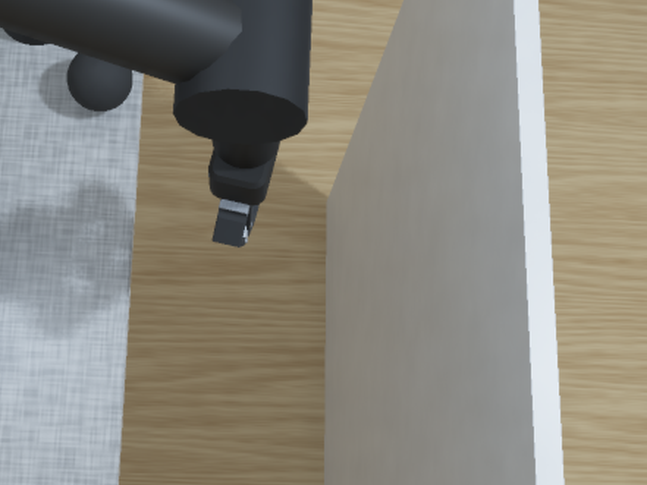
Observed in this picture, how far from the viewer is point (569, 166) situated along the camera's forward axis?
2243 millimetres

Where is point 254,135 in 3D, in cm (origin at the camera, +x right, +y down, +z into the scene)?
(-4.7, -7.3, 80.5)

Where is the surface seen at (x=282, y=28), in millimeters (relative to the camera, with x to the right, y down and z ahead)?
(-27, -138, 761)

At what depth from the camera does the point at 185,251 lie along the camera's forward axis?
82.54 inches

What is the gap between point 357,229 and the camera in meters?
1.760

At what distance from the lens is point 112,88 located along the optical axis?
1163 millimetres

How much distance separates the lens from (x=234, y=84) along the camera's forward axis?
738 mm

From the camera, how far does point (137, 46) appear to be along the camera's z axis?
28.12 inches

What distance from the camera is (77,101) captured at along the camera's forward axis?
118.2 centimetres

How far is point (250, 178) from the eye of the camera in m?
0.906

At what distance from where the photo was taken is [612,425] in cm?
209.8
